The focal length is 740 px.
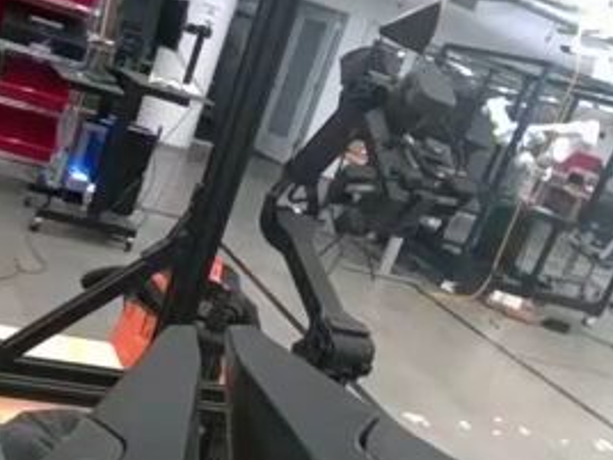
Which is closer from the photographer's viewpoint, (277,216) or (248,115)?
(248,115)

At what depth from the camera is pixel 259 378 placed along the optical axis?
8.7 centimetres

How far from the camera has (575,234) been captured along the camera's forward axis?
210.60 inches

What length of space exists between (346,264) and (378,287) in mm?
348

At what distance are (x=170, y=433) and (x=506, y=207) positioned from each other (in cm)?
547.1

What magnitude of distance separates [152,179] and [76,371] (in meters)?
3.737

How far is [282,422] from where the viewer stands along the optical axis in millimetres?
77

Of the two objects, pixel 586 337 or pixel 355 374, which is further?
pixel 586 337

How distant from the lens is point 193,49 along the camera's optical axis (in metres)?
4.433

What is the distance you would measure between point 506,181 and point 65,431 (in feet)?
16.185

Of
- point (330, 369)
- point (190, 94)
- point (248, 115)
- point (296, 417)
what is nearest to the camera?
point (296, 417)

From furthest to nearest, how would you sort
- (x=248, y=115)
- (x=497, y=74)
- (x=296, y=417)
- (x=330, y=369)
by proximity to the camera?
(x=497, y=74), (x=330, y=369), (x=248, y=115), (x=296, y=417)

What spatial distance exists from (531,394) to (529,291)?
1.260 m

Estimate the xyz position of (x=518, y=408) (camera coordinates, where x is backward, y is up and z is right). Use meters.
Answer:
(-3.964, -0.889, 1.017)

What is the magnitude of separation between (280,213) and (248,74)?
0.242 metres

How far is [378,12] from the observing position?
535.7 cm

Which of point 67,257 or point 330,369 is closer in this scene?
point 330,369

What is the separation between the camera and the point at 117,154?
404.5cm

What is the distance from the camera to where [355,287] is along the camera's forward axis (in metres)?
5.015

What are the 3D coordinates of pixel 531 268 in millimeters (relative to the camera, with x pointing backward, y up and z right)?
(-5366, -262, 1458)

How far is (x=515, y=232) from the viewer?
5.331 meters

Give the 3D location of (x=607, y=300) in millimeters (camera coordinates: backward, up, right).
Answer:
(-5326, -466, 1907)

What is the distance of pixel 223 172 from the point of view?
0.815 m
